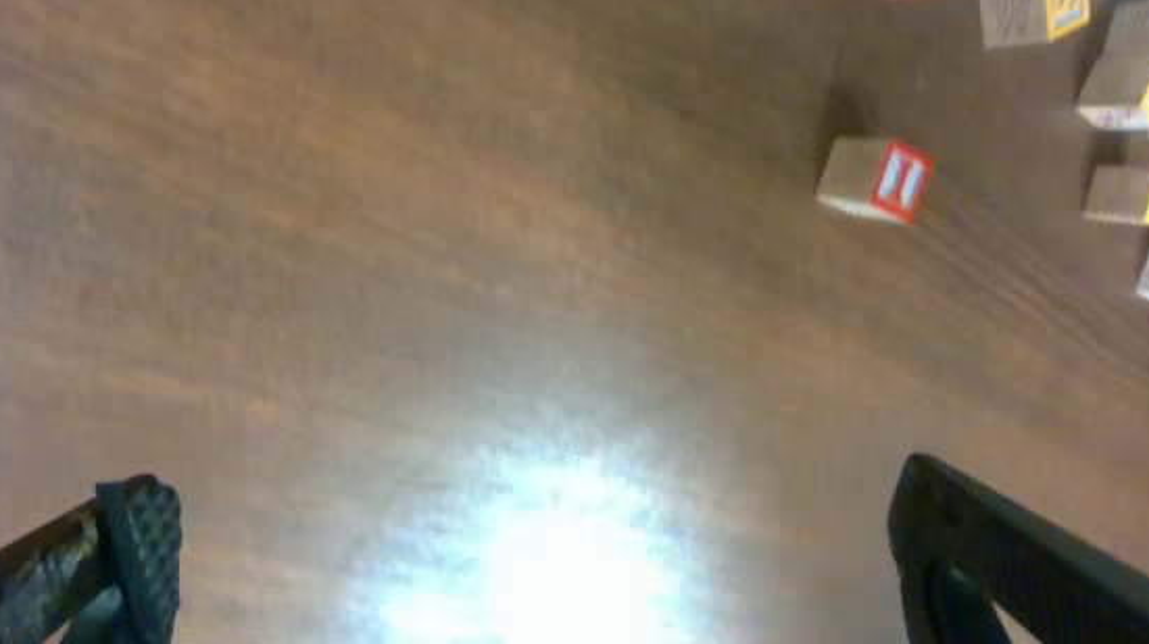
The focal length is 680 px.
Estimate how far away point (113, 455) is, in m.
0.228
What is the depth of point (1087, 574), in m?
0.065
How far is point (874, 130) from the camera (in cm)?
32.8
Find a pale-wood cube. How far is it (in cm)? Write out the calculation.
Pixel: (1135, 192)
Edge pixels: (1131, 224), (1133, 168)
Apparent span = √((1133 − 1131)² + (224 − 168)²) = 56 px
Physical span ≈ 3.2 cm
Depth = focal length × physical span / apparent span = 680 × 3.2 / 56 = 38.9 cm
